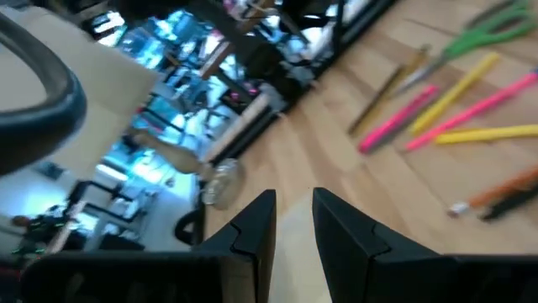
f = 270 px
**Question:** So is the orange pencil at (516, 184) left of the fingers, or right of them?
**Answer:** Right.

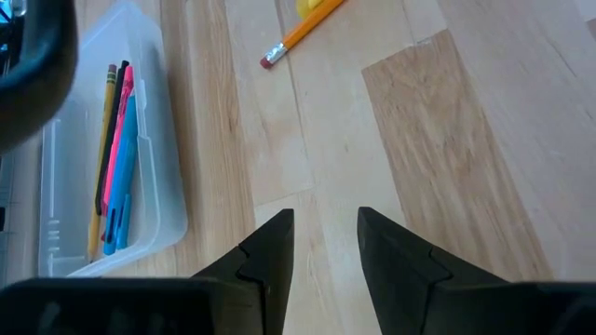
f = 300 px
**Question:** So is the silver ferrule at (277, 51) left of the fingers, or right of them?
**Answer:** Left.

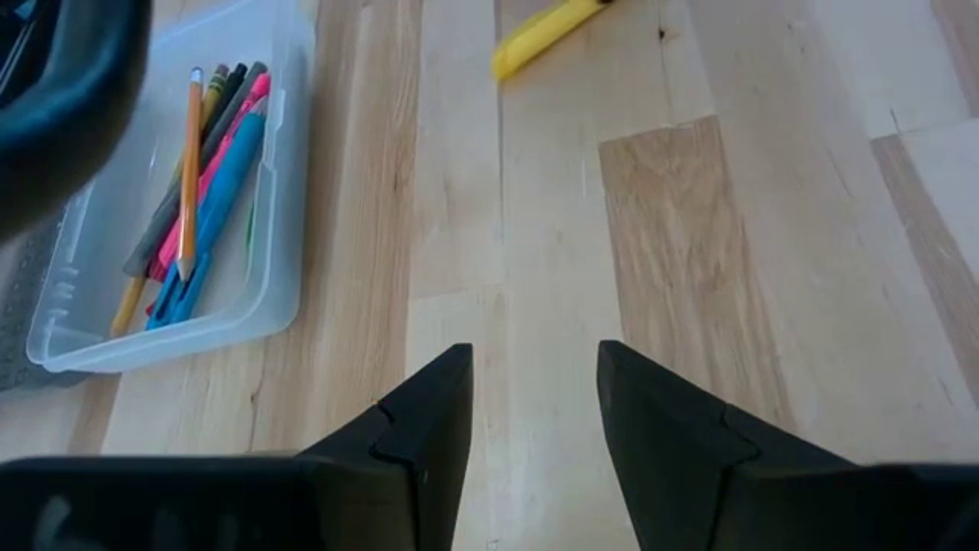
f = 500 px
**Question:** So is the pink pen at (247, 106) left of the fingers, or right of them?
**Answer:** Left.

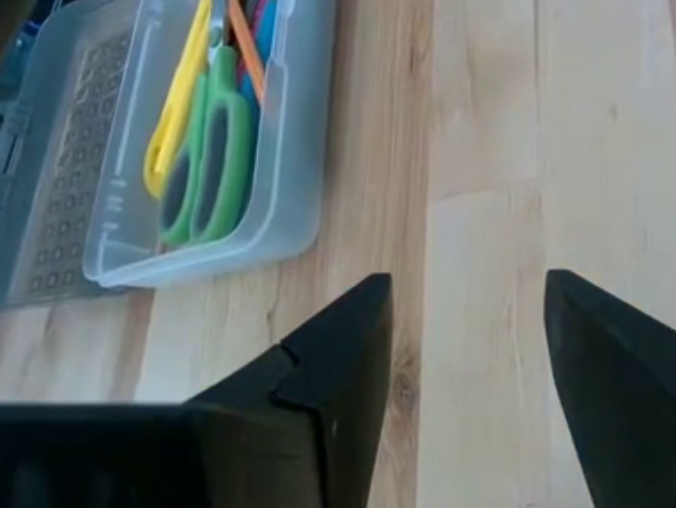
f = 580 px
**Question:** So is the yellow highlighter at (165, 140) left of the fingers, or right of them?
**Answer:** Left.

